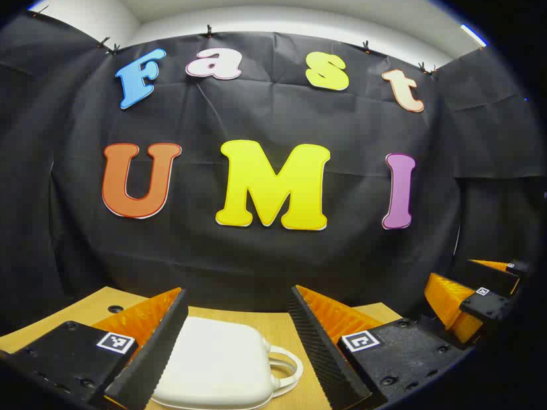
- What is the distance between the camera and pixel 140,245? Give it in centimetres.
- 54.8 cm
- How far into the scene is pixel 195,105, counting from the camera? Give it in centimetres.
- 58.8 cm
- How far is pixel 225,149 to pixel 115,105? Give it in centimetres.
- 50.6 cm
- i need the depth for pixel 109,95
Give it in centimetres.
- 51.9 cm
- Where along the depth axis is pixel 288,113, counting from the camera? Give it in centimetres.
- 62.0 cm
